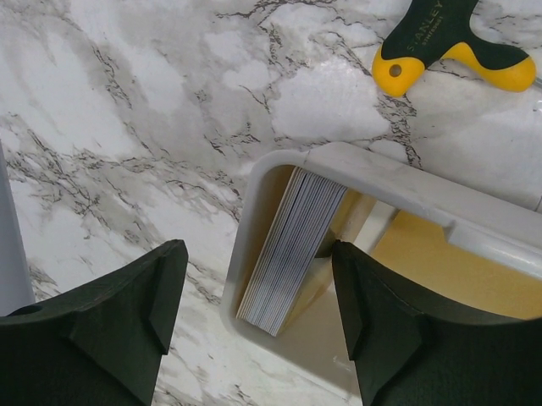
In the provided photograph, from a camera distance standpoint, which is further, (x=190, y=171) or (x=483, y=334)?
(x=190, y=171)

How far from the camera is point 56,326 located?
0.063 m

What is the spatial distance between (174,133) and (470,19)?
6.30 inches

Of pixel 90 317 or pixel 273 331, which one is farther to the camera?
pixel 273 331

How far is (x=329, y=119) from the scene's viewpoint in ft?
0.539

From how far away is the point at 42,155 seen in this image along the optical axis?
0.857 ft

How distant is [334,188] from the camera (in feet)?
0.388

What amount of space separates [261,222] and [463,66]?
105 millimetres

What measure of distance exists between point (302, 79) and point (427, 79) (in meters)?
0.056

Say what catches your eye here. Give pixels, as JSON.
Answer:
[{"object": "white rectangular tray", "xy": [373, 164]}]

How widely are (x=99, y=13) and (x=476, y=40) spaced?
19.9 centimetres

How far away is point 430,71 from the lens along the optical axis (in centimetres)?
14.0

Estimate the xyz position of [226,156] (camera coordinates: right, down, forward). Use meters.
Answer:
(-0.028, -0.030, 0.195)

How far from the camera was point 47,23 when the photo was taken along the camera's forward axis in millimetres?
211

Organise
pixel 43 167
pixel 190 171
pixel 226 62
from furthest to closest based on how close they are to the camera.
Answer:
pixel 43 167, pixel 190 171, pixel 226 62

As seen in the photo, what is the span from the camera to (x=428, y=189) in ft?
0.399

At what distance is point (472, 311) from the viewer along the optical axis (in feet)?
0.240

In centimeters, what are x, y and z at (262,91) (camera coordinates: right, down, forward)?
(-0.6, -6.0, 17.2)
